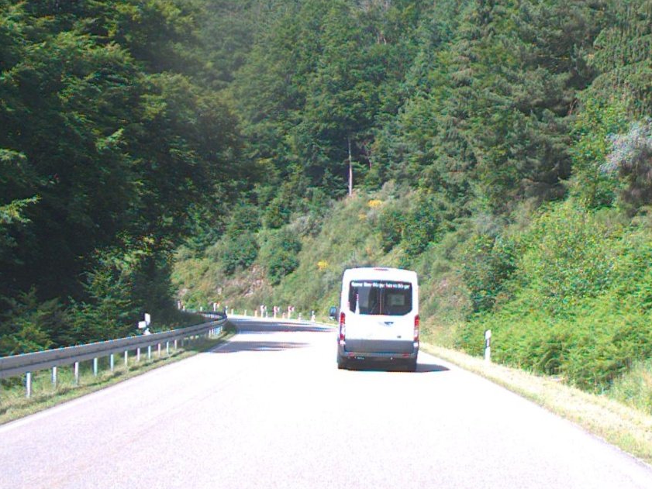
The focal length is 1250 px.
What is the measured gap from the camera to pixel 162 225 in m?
75.6

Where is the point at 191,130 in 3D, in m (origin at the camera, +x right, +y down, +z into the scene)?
(-7.72, -6.28, 73.96)

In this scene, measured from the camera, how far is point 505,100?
7321 centimetres

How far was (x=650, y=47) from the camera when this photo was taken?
63750mm

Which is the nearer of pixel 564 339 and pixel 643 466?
pixel 643 466

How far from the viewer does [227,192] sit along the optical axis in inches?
3063

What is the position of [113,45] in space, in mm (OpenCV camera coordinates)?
(-11532, -10331, 70213)

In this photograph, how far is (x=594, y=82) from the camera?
64.3 metres

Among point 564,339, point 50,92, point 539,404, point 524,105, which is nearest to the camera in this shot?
point 539,404

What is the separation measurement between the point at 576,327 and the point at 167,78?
41.4 m

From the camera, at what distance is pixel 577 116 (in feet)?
236

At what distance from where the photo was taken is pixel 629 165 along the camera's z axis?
45.8 m

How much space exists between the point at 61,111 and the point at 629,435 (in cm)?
5480

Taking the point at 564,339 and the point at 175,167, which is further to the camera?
the point at 175,167

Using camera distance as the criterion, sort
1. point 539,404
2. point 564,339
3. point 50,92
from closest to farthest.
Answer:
point 539,404 < point 564,339 < point 50,92

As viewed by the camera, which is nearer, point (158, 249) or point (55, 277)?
point (55, 277)

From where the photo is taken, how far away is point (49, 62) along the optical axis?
59.9 metres

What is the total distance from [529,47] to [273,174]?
1693 cm

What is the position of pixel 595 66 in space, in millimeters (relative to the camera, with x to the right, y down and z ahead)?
(13973, -8852, 64649)

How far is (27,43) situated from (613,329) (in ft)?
137

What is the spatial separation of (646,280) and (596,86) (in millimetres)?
33738

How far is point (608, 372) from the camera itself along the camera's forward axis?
86.3 feet

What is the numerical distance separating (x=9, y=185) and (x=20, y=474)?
50.5 metres
